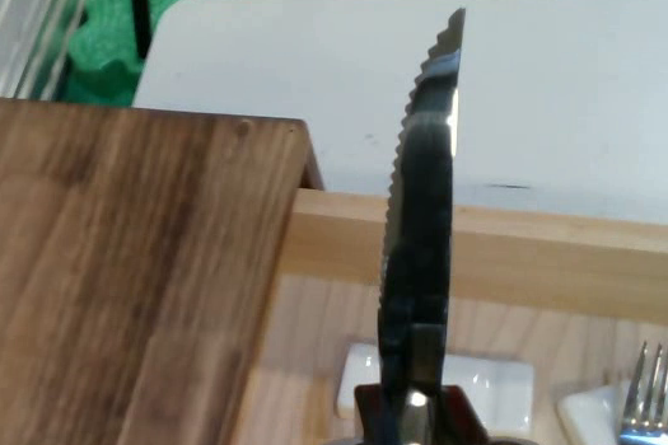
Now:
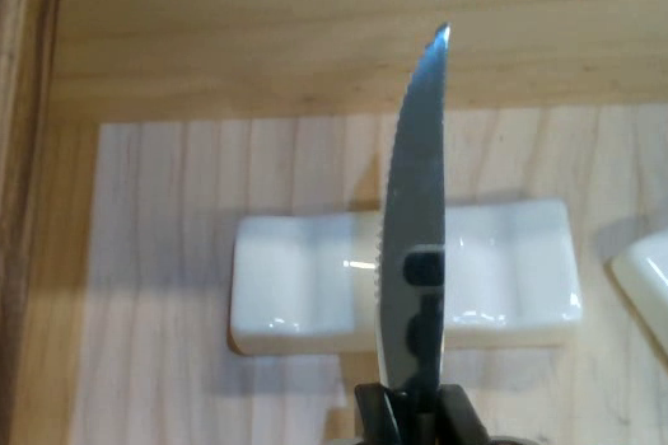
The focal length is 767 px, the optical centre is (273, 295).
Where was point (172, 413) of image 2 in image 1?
[296, 444]
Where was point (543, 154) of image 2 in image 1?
[532, 336]
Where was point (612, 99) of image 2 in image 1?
[576, 312]
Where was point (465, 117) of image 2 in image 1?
[489, 306]
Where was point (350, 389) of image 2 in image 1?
out of view
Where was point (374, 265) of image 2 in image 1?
hidden
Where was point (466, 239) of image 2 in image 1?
[474, 377]
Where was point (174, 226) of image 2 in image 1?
[314, 340]
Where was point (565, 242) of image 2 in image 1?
[528, 389]
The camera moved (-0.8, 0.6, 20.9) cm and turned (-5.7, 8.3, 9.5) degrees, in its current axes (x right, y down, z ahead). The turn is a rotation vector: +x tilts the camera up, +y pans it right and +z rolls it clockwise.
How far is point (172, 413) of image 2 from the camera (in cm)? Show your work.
In image 1: (296, 444)
Lens distortion: small
Corrected for the turn = (296, 444) rotated by (5.7, -8.3, -9.5) degrees = (203, 370)
Disparity in y = 370 - 413 = -43 px
Pixels from centre = 370 - 295 = 75 px
Depth = (focal length × move down - pixels from centre × move ahead) / disparity = (767 × 0.6 - 75 × 20.9) / (-43) = (460.2 - 1567.5) / (-43) = -1107.3 / (-43) = 25.8 cm
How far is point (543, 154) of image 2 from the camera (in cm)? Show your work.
In image 1: (532, 336)
Lens distortion: small
Corrected for the turn = (532, 336) rotated by (5.7, -8.3, -9.5) degrees = (411, 227)
Disparity in x = 411 - 543 = -132 px
Pixels from centre = 411 - 273 = 138 px
Depth = (focal length × move right - pixels from centre × move ahead) / disparity = (767 × (-0.8) - 138 × 20.9) / (-132) = (-613.6 - 2884.2) / (-132) = -3497.8 / (-132) = 26.5 cm
